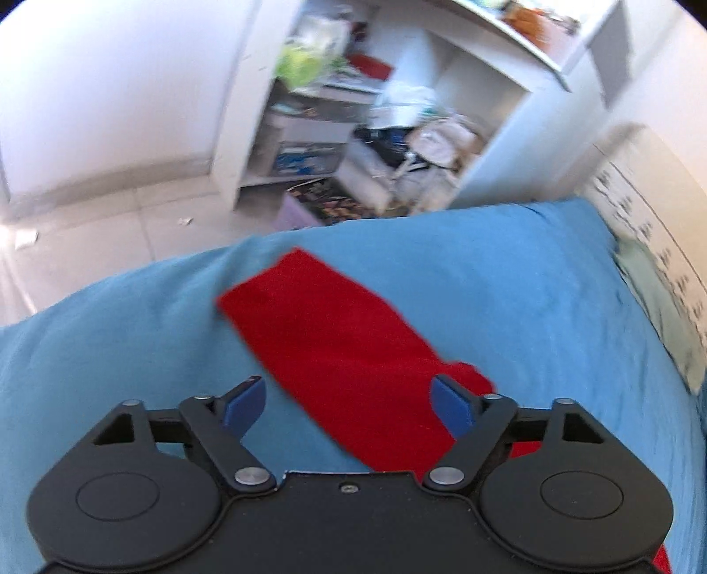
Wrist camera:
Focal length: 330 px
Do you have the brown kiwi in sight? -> No
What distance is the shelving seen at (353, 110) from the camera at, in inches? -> Around 28.8 inches
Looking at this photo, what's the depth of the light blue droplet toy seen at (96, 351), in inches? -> Light blue droplet toy not visible
